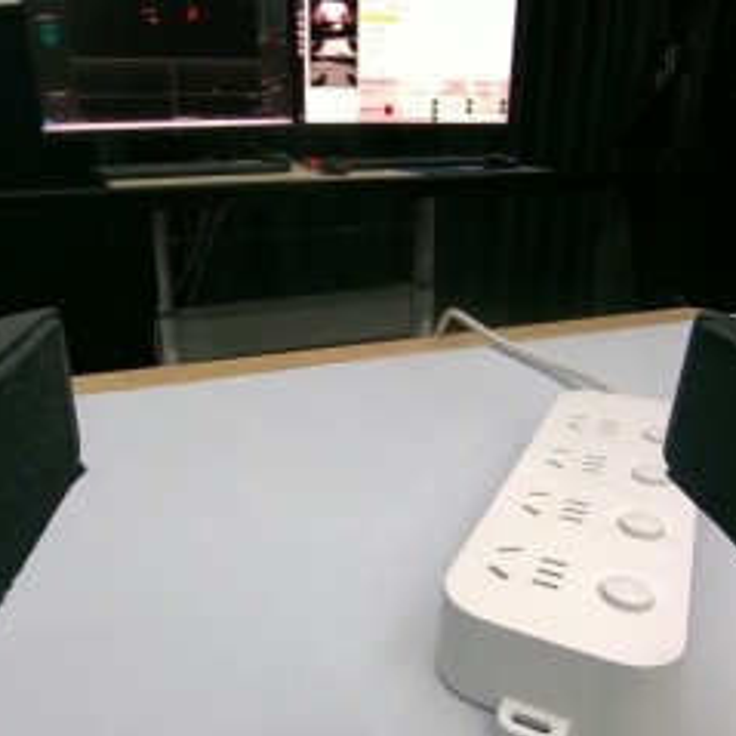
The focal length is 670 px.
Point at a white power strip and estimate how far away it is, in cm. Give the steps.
Location: (565, 602)
Endpoints: (460, 554), (689, 580)
Span in pixels = √((689 − 460)² + (580 − 554)²) = 230 px
Real span ≈ 7.0 cm
Distance = focal length × real span ÷ span in pixels = 670 × 7.0 ÷ 230 = 20.4 cm
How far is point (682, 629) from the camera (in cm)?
18.5
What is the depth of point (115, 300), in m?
1.970
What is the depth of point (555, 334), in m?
0.631
